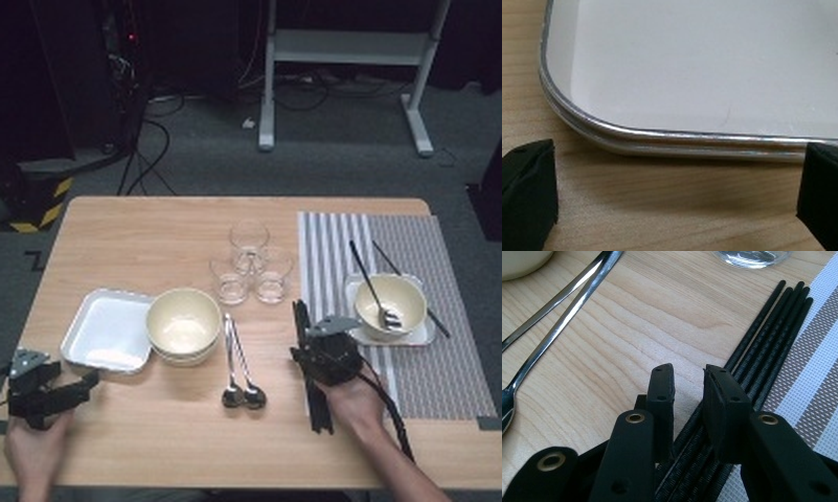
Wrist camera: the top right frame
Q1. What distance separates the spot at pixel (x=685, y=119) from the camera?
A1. 12.3 cm

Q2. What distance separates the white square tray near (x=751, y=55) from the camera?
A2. 15.1 cm

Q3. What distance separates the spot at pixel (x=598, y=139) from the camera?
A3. 9.8 cm

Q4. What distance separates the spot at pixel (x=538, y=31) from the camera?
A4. 14.0 cm

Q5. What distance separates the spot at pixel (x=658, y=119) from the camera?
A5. 12.1 cm

